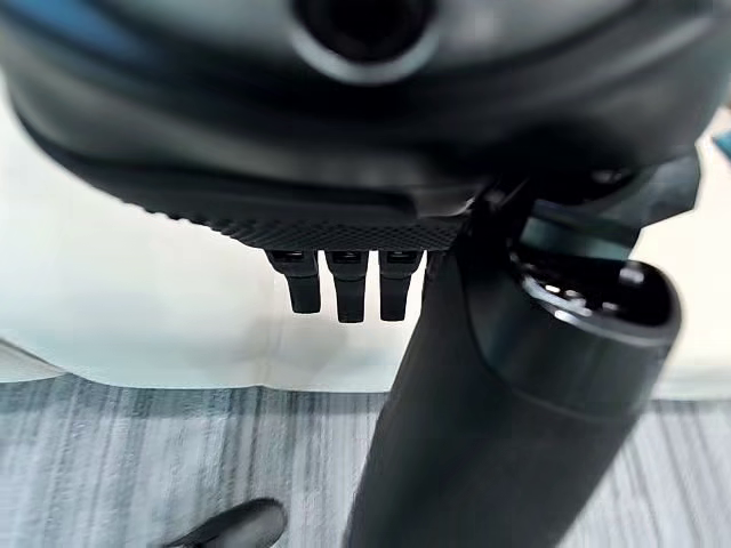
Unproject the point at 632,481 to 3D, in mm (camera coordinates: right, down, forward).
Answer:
(583, 450, 803)

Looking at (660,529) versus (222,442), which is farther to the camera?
(660,529)

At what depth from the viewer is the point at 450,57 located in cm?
4.6

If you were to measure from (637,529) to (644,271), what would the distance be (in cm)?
104.6

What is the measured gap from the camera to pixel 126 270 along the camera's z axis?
9.59 inches

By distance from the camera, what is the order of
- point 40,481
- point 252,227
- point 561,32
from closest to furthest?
point 561,32 < point 252,227 < point 40,481

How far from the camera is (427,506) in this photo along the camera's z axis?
0.07 metres

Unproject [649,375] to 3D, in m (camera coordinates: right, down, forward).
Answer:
(0.041, 0.013, 0.054)

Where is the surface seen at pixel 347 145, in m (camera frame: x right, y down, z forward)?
(-0.006, -0.023, 0.056)

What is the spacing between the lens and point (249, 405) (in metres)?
0.58

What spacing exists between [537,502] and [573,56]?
0.07m

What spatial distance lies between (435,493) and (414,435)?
0.039ft

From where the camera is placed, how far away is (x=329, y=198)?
0.07m

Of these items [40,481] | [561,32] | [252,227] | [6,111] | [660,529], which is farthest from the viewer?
[660,529]

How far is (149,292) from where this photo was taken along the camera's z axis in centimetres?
26.0

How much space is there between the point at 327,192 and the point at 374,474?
0.07 metres

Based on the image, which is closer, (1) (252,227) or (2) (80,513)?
(1) (252,227)

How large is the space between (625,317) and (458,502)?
0.155 feet

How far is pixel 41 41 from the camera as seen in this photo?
42 millimetres

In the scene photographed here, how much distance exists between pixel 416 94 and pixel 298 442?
63.0 cm

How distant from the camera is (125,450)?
51.8 cm

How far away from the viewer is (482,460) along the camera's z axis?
6.5 centimetres

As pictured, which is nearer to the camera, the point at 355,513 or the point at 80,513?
the point at 355,513
